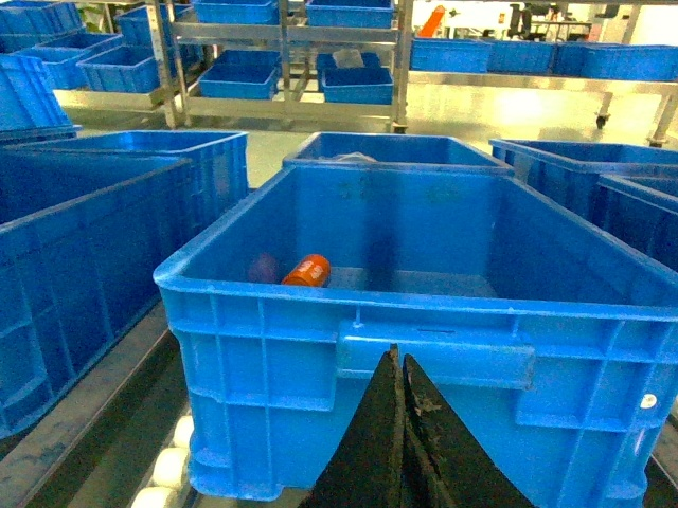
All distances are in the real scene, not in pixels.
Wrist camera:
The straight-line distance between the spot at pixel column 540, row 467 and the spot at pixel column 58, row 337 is 39.3 centimetres.
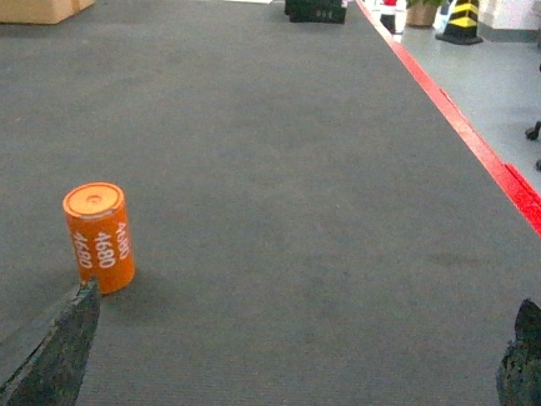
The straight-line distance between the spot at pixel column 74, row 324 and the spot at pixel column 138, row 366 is 28.6 centimetres.
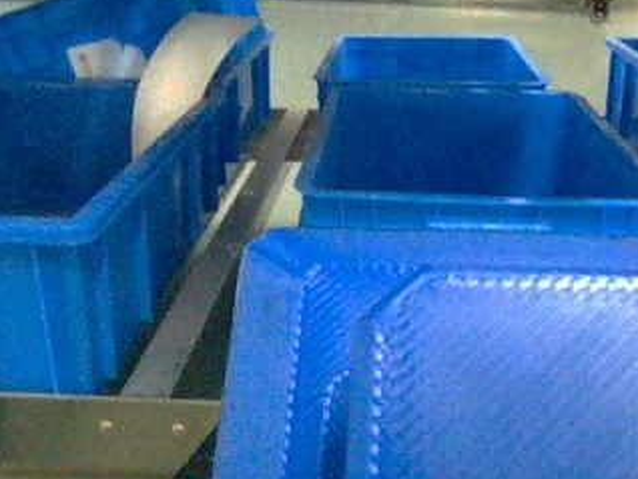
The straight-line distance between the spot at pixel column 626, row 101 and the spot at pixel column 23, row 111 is 91.8 centimetres.
